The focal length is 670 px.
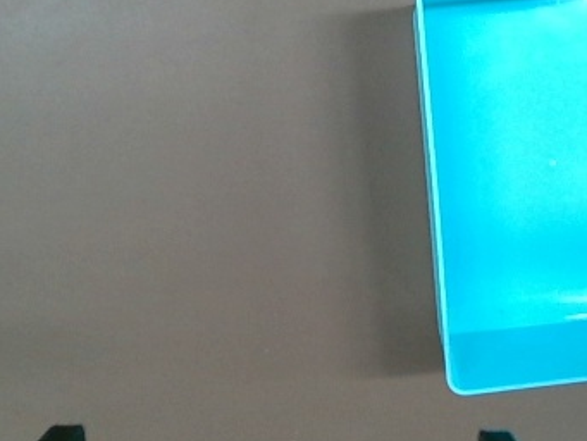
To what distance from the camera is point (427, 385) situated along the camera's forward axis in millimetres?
636

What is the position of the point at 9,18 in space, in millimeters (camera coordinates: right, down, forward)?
(-246, -176, 587)

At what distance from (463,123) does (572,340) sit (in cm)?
21.6

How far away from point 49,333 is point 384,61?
401mm

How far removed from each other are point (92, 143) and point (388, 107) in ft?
0.874

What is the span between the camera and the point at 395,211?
603 millimetres

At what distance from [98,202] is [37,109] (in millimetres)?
98

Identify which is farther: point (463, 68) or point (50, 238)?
point (50, 238)

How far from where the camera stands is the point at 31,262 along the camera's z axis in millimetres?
631

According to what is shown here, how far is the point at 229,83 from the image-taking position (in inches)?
23.15

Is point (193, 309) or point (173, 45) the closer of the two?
point (173, 45)

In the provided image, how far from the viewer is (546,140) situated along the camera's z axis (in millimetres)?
582

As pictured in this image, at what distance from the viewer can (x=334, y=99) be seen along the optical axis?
1.922 feet

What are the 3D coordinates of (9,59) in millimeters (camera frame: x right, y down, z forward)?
(-248, -142, 594)

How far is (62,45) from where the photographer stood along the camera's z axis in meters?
0.589

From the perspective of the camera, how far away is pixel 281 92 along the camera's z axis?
1.926ft
